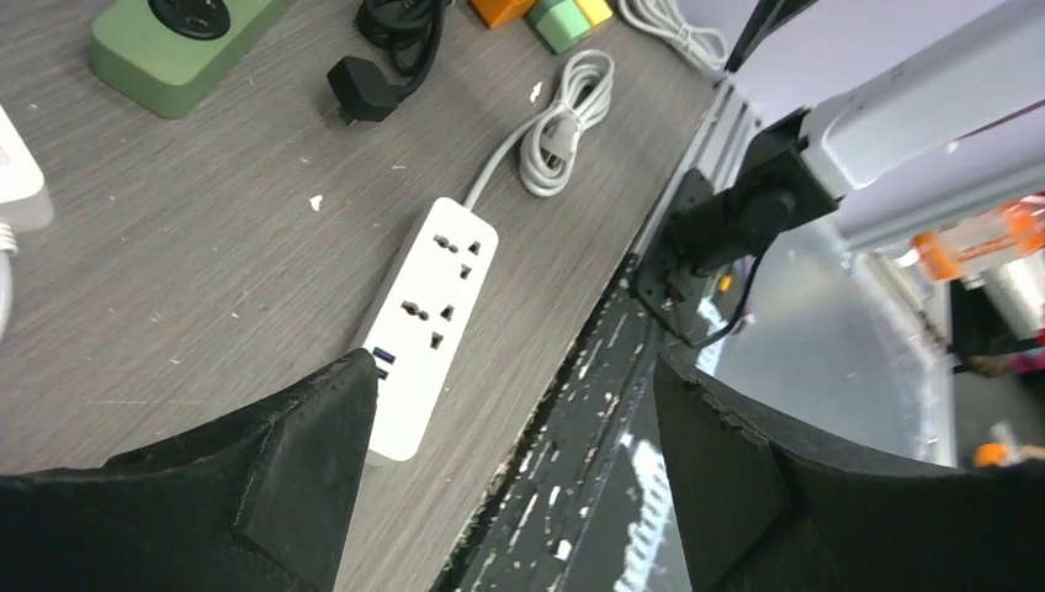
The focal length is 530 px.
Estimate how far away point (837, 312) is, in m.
0.671
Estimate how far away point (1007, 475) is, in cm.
4.4
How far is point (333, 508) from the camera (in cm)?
11.5
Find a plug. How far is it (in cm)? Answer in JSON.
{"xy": [364, 91], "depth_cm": 30.9}
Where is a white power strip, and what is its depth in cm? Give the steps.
Position in the image: (415, 323)
Edges: (368, 315), (456, 349)
Span in pixels = √((456 − 368)² + (349 − 315)²) = 94 px
Real span ≈ 5.2 cm
Distance from the camera = focal length × real span ÷ span in pixels = 530 × 5.2 ÷ 94 = 29.3 cm
